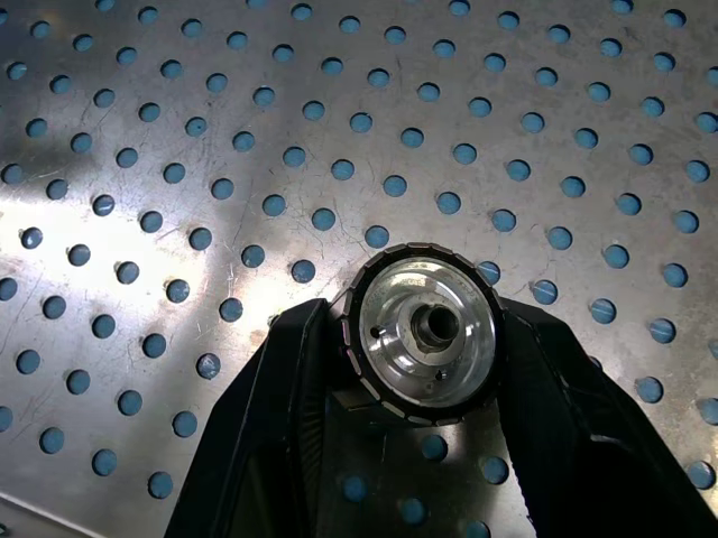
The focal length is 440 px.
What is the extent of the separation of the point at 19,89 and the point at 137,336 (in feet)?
0.30

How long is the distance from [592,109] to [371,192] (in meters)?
0.07

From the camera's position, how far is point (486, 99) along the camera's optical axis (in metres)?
0.13

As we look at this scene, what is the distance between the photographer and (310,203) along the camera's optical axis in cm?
12.6

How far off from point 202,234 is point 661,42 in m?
0.15

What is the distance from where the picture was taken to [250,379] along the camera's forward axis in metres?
0.07

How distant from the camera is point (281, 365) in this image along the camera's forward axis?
0.07 meters

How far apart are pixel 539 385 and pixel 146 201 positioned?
4.45 inches

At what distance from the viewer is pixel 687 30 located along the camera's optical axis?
13.8cm

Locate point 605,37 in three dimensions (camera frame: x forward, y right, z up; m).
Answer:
(0.138, 0.081, 0.076)

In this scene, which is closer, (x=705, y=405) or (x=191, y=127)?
(x=705, y=405)

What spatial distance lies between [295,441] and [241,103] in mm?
107

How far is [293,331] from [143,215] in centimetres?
7.1

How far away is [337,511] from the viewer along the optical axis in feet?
0.35

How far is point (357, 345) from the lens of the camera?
0.09 metres

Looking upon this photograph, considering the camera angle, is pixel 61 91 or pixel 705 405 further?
pixel 61 91

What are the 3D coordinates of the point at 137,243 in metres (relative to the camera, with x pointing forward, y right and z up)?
(0.124, -0.061, 0.009)

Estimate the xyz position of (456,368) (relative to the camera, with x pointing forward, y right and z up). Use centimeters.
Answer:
(9.1, 2.1, -1.9)

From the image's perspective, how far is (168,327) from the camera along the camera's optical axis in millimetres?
118

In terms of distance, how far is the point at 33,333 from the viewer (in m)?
0.12
